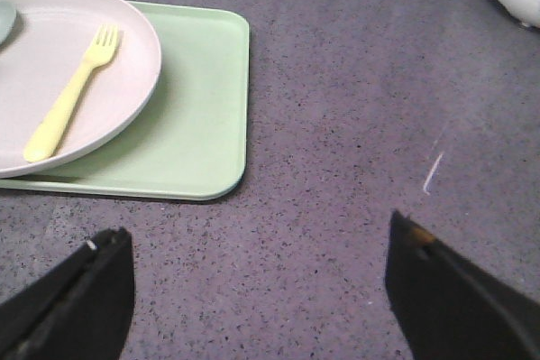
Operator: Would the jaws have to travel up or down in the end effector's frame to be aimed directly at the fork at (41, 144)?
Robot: Move down.
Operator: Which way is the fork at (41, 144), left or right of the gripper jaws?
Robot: Left, judging by the image.
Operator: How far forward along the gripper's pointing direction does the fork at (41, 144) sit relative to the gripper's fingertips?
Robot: Something like 22.5 centimeters.
